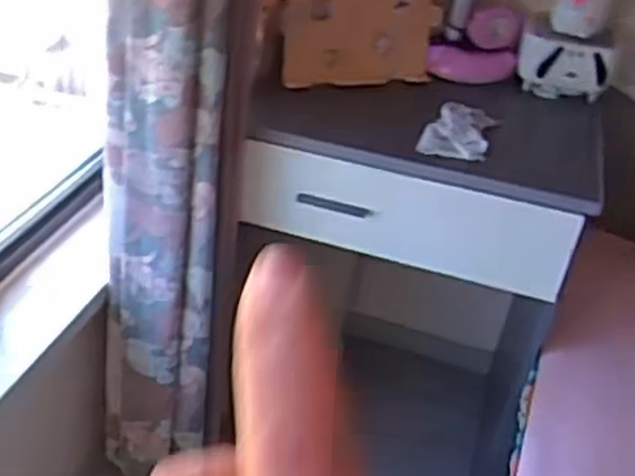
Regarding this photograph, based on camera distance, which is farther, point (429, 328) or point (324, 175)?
point (429, 328)

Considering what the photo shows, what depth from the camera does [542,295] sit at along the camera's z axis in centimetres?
119.4

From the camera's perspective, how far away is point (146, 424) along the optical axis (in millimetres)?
1367

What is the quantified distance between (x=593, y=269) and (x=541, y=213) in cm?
35.8

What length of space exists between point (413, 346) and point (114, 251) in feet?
2.64

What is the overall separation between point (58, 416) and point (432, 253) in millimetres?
642

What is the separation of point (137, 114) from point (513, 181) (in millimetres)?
524

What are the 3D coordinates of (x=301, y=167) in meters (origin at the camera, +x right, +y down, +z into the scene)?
(-0.026, -0.106, 1.214)

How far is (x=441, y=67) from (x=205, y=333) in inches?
22.97

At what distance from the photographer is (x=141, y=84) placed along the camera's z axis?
3.554 feet

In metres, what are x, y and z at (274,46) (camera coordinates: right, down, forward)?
(-0.068, -0.302, 1.280)

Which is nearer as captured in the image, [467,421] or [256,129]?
[256,129]

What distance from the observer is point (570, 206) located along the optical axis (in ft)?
3.62

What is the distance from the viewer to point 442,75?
54.06 inches

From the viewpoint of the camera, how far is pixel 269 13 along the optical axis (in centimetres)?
123.6

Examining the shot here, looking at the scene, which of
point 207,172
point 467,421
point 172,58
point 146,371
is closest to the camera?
point 172,58

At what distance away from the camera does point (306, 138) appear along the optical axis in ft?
3.88

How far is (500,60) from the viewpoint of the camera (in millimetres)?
1393

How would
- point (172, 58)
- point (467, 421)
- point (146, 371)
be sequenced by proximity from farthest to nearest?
point (467, 421) > point (146, 371) > point (172, 58)

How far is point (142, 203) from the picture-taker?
1.19 m

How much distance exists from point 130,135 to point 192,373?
16.37 inches

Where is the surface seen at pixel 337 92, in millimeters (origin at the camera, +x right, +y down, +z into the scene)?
(31, -236, 1325)
